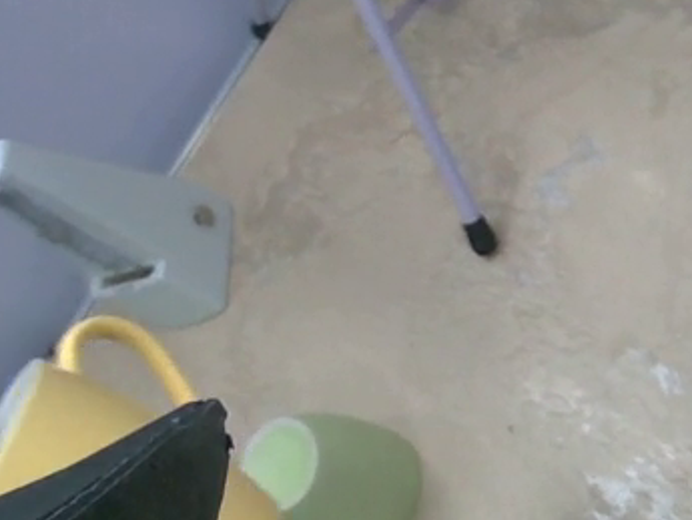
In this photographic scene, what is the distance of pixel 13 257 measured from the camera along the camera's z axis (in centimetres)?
82.4

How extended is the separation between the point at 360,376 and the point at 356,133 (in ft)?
0.676

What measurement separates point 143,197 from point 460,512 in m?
0.343

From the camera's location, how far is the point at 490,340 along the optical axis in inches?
23.03

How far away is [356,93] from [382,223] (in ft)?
0.425

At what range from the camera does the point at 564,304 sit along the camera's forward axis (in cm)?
56.3

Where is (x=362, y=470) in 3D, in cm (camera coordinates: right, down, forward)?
(1.1, 12.9, 53.1)

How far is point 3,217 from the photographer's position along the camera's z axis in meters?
0.803

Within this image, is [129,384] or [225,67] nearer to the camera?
[129,384]

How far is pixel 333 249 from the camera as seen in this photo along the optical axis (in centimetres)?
69.2

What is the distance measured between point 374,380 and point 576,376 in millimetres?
154

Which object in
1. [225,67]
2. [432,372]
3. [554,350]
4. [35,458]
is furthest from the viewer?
[225,67]

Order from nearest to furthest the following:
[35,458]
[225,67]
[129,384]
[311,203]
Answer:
[35,458], [311,203], [129,384], [225,67]

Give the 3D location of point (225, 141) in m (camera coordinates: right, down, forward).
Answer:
(-0.104, -0.105, 0.809)

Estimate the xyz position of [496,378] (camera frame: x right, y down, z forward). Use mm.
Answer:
(101, 79, 572)

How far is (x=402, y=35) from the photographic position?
28.80 inches

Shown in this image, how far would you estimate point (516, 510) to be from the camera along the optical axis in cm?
53.2

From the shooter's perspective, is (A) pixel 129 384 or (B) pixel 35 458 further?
(A) pixel 129 384

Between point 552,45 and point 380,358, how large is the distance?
10.40 inches

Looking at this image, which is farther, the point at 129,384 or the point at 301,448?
the point at 129,384

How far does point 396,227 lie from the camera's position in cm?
66.5

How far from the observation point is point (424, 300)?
627mm

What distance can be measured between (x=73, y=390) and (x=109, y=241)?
1.279ft
